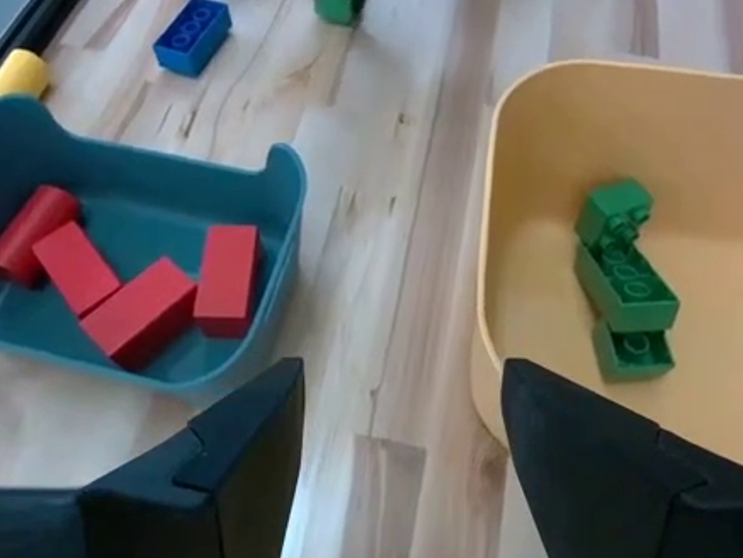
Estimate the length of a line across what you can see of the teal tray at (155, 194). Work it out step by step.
Actual size ≈ 13.5 cm
Edges: (50, 361), (108, 144)
Apparent size = √((108 − 50)² + (361 − 144)²) = 225 px
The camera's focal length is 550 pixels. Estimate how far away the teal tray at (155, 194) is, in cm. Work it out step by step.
Depth = focal length × actual size ÷ apparent size = 550 × 13.5 ÷ 225 = 33.0 cm
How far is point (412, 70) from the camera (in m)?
0.43
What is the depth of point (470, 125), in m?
0.41
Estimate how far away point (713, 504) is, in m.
0.05
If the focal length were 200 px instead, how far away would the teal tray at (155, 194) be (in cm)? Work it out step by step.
Depth = focal length × actual size ÷ apparent size = 200 × 13.5 ÷ 225 = 12.0 cm
